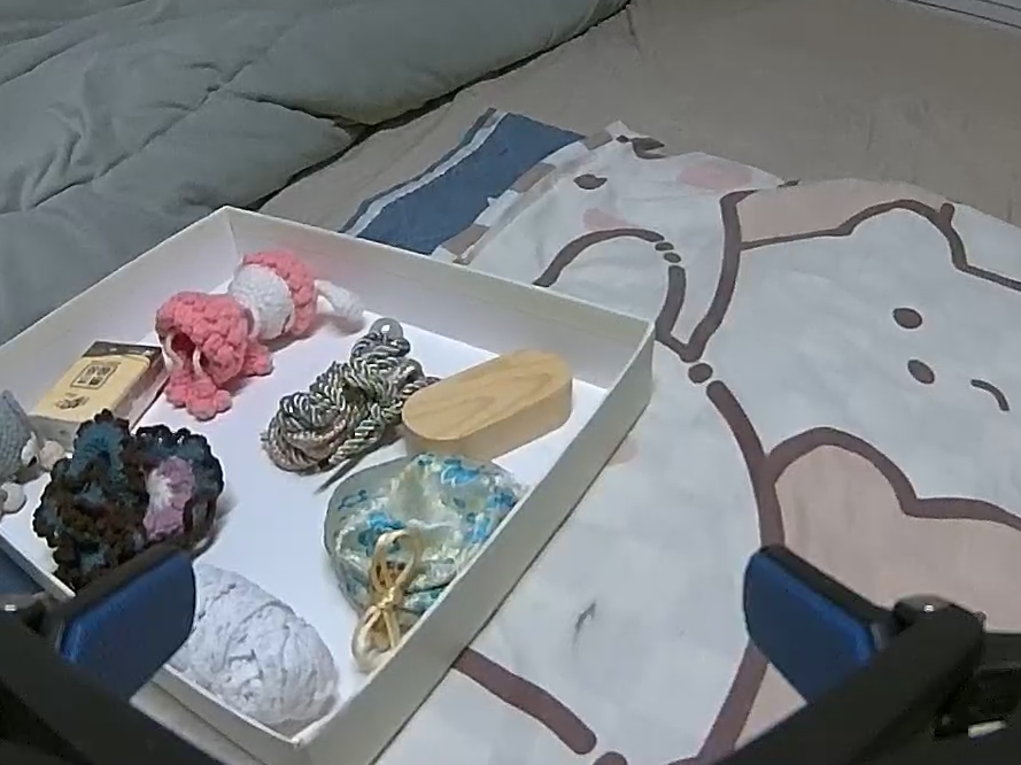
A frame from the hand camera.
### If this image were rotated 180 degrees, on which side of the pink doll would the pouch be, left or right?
left

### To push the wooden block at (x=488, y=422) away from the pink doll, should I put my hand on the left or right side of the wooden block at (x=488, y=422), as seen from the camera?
left

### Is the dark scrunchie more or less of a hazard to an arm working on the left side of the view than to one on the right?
more

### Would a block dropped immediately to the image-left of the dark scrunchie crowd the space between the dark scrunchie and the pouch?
no

